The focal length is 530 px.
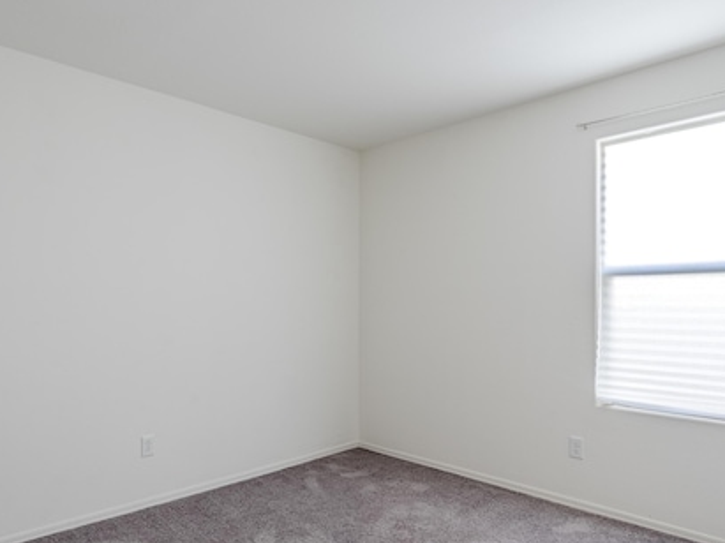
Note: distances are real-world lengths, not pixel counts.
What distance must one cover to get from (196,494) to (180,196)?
6.28ft

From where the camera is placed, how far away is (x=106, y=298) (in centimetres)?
300

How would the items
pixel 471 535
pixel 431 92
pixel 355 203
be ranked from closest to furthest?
1. pixel 471 535
2. pixel 431 92
3. pixel 355 203

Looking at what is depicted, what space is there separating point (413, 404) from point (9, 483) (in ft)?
8.77

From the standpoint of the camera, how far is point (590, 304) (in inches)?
127

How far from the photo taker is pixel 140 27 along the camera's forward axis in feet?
8.38

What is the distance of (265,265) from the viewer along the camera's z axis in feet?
12.7

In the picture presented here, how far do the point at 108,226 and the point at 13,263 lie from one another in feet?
1.77

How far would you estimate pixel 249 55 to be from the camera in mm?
2857

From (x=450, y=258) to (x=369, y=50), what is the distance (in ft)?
5.33

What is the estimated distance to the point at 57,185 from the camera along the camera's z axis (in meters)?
2.85

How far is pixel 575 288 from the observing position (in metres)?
3.28

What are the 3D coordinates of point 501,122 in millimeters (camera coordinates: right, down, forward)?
(922, -981, 3681)

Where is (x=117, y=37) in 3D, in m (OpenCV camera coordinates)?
(-1.20, -1.13, 2.65)

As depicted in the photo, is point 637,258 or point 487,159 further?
point 487,159

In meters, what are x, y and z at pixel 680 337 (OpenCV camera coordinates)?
(1.71, 0.37, 2.93)

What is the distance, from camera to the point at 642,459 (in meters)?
2.94

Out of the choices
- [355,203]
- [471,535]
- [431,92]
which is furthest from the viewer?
[355,203]

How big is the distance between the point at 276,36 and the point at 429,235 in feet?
6.19

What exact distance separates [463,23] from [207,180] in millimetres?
1859

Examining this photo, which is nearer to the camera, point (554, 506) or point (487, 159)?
point (554, 506)

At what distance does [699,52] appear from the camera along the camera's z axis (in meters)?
2.87
